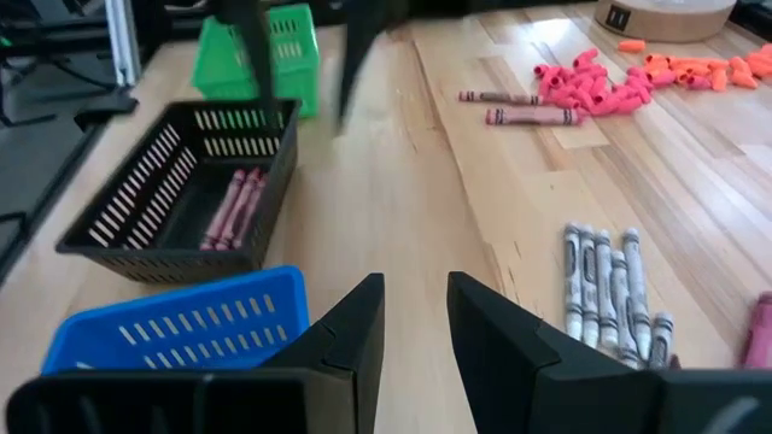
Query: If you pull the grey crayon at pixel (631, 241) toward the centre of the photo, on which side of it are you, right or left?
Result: Left
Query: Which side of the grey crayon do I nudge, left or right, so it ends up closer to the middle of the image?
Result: Right
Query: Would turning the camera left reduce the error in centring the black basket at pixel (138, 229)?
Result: Yes
